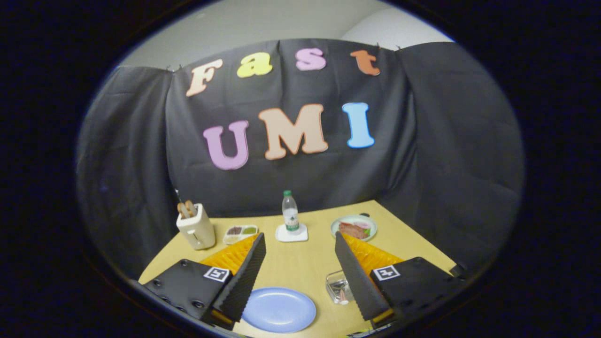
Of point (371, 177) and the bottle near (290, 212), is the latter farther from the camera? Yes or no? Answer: no
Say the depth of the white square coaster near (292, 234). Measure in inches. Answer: I'd estimate 24.0 inches.
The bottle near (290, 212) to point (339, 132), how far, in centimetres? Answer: That's roughly 52.1 centimetres.
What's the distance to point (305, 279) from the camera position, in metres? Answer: Roughly 0.358 metres from the viewpoint.
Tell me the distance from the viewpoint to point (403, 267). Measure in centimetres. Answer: Looks like 5.8 centimetres.
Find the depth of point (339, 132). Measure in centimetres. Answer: Approximately 76.7 centimetres.
